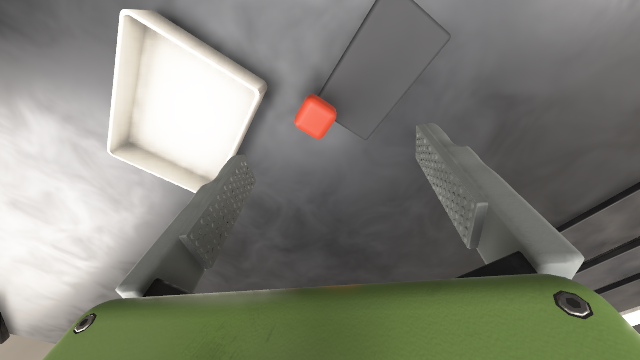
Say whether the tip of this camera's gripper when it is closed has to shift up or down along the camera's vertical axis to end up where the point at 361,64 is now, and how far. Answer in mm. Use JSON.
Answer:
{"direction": "up", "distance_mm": 74}

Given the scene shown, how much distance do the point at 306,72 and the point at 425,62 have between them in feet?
0.308

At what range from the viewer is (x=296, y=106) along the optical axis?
0.694ft

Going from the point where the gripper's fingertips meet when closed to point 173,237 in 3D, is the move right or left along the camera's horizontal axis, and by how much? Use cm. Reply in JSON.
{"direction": "left", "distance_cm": 6.3}

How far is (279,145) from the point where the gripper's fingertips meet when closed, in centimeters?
10.3

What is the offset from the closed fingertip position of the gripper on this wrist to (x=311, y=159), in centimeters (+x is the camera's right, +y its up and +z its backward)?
(-1.4, 0.6, -9.7)

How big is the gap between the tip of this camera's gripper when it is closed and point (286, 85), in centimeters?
9.4

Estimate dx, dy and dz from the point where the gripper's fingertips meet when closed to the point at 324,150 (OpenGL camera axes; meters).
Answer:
(-0.001, 0.015, -0.091)

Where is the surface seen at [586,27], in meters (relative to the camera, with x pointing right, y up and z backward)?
(0.196, 0.112, -0.170)

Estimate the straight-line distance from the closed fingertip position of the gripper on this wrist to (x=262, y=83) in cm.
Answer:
9.5

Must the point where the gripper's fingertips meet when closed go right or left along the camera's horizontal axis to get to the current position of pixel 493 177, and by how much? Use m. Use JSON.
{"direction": "right", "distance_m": 0.055}

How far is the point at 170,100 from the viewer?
0.686 ft

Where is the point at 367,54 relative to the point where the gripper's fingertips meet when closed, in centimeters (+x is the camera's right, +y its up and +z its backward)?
(3.1, 8.0, -3.0)

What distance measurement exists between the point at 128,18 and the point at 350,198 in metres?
0.240

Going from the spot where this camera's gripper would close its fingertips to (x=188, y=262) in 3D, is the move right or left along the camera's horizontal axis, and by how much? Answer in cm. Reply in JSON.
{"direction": "left", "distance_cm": 5.9}

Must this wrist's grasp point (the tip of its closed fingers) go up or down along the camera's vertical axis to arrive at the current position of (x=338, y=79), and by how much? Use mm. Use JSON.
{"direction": "up", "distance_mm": 66}

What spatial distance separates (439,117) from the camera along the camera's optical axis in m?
0.212

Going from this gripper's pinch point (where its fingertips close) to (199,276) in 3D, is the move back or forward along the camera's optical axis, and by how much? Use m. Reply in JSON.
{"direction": "back", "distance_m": 0.046}

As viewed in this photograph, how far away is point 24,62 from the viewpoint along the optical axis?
0.199 meters

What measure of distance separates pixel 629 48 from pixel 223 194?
12.24 inches
